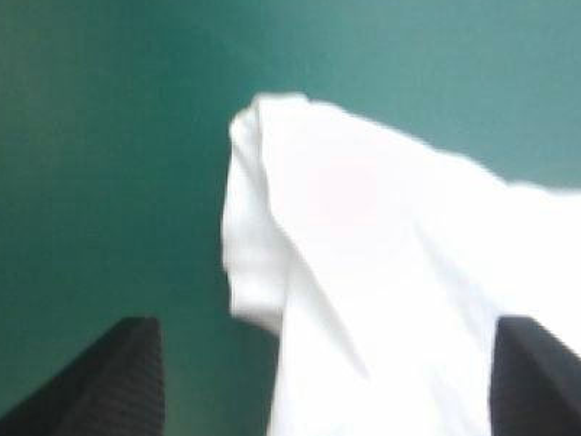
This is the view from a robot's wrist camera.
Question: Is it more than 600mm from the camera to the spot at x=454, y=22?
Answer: no

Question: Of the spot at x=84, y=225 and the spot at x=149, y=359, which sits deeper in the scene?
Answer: the spot at x=84, y=225

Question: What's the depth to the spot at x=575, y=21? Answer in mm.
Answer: around 277mm

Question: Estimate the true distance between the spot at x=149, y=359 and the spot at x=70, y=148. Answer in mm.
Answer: around 210mm

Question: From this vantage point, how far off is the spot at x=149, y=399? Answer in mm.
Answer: around 115mm

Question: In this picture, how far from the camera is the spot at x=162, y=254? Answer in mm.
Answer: around 296mm

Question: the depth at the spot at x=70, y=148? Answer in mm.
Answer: around 306mm

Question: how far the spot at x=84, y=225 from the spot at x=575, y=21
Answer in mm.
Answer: around 215mm

